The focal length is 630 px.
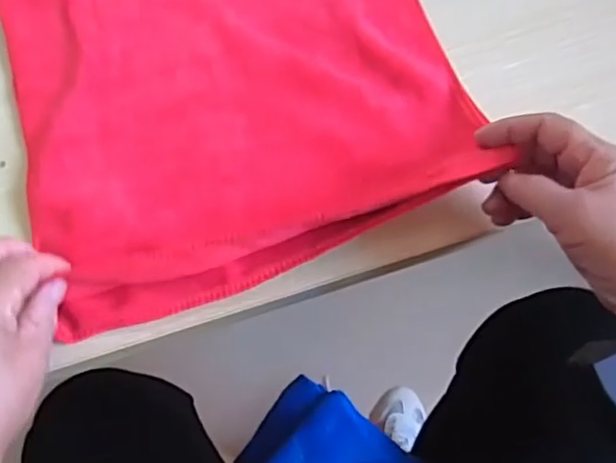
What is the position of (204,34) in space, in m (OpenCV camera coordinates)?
(-0.080, -0.152, 0.479)

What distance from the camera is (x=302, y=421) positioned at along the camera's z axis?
578 mm

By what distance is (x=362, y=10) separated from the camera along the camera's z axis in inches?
19.31

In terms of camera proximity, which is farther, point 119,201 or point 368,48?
point 368,48

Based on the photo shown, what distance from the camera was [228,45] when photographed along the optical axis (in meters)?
0.473

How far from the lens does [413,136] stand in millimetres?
433

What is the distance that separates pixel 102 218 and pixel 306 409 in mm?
275

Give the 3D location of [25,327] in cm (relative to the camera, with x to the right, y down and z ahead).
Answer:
(-15.5, 5.2, 34.5)

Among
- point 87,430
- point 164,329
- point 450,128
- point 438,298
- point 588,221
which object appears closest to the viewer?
point 588,221

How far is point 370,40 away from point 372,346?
2.631ft

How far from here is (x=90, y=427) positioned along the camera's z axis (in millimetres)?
539

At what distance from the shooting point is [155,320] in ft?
1.309

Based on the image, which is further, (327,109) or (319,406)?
(319,406)

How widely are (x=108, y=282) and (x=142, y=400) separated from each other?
0.670 ft

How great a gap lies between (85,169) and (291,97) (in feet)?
0.505

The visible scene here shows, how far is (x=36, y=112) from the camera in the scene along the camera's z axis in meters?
0.449

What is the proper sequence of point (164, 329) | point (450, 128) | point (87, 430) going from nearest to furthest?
point (164, 329) → point (450, 128) → point (87, 430)

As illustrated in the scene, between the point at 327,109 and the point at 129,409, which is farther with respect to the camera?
the point at 129,409

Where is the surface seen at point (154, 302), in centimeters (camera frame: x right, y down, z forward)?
(-9.7, 4.4, 40.0)

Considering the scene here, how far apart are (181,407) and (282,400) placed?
96 millimetres

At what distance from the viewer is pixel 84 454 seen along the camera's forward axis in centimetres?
53.0

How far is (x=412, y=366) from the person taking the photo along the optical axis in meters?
1.161

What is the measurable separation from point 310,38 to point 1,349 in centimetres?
30.4
